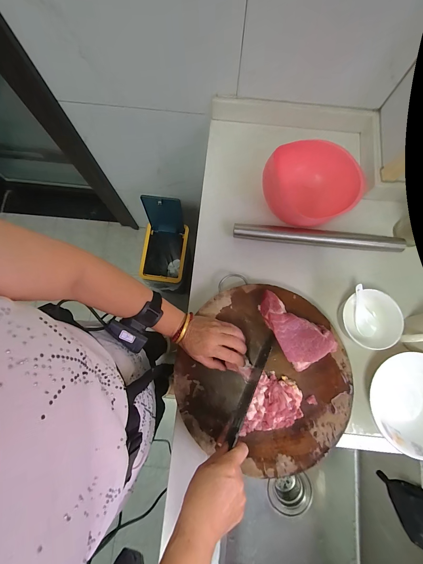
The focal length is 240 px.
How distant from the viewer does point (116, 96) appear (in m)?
0.623

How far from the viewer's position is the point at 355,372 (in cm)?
50.1

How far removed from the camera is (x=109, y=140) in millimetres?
815

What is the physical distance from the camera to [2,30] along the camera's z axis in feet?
1.668

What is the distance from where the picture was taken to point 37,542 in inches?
6.01

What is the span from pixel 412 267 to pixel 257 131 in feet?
1.641

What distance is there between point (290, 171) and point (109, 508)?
0.637 meters

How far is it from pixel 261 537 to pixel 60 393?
0.741 m

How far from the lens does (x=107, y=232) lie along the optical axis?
137.1cm

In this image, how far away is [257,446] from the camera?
0.429m

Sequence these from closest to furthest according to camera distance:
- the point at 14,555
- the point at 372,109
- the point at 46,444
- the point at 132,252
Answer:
1. the point at 14,555
2. the point at 46,444
3. the point at 372,109
4. the point at 132,252

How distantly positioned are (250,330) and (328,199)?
36.2 centimetres

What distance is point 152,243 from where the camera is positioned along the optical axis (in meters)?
1.428

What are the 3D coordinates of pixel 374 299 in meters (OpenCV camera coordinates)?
(0.329, 0.035, 0.482)

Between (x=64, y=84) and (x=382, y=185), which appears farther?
(x=64, y=84)

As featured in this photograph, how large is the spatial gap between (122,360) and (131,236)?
3.587 ft

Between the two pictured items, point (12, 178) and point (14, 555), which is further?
point (12, 178)

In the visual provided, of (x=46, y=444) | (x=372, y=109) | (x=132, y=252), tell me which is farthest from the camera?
(x=132, y=252)

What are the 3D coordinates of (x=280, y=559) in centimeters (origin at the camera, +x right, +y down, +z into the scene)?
(17.1, 68.6, 59.4)

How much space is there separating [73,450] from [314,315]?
0.432 m

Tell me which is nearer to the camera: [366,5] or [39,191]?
[366,5]

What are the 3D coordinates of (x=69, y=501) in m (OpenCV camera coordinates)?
(-0.108, 0.166, 0.181)

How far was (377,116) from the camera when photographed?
23.10 inches
